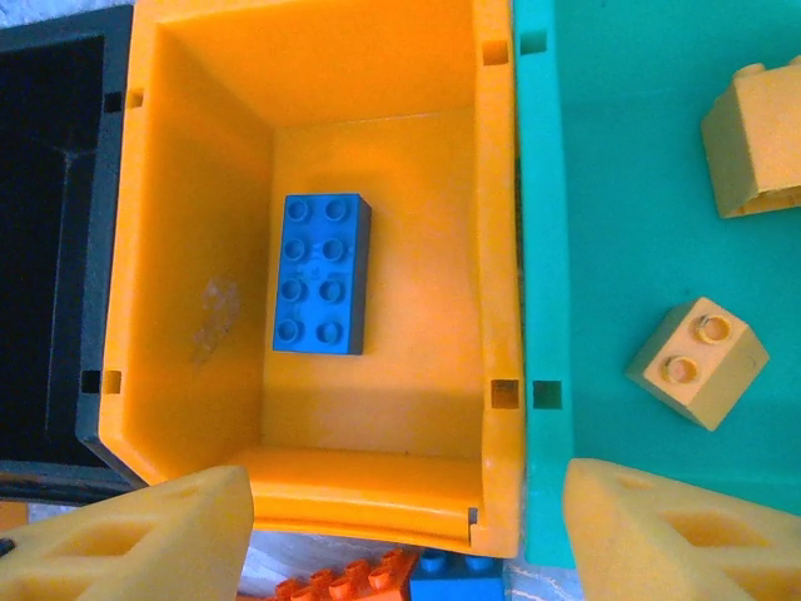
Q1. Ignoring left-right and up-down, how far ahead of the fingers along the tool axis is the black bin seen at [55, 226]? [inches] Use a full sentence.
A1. The remaining forward travel before the fingers are even with the black bin seen at [55, 226] is 6.8 inches.

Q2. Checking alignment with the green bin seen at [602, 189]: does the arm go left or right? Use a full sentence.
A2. Measured against the claw, the green bin seen at [602, 189] lies right.

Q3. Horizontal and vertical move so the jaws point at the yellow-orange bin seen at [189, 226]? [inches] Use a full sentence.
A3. The gripper is lined up with the yellow-orange bin seen at [189, 226] once it moves 2.9 inches left and 0.9 inches up.

